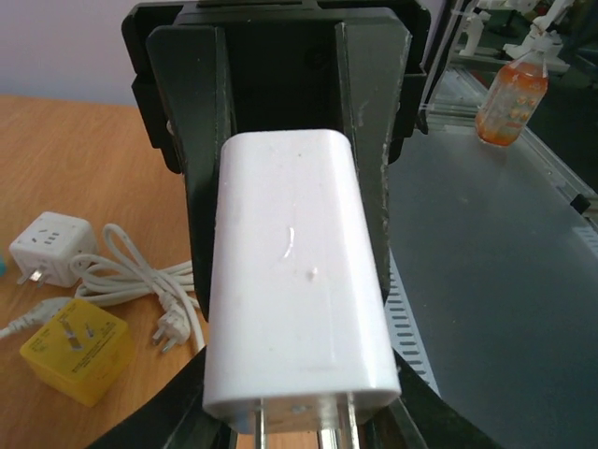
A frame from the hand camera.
> Reading across the image the way English is read, which one comes earlier, the yellow cube adapter or the white charger plug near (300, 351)?
Options: the white charger plug | the yellow cube adapter
the yellow cube adapter
> After rotating the image 360 degrees, does the yellow cube adapter appear to the left of the white charger plug?
Options: no | yes
yes
> Were the two exactly the same model, which would appear tinier in this gripper's view, the white charger plug or the yellow cube adapter?
Options: the yellow cube adapter | the white charger plug
the yellow cube adapter
> If an ultrasonic sensor beside the lens pinged both, which echo would return first: the white charger plug or the yellow cube adapter?
Options: the yellow cube adapter | the white charger plug
the white charger plug
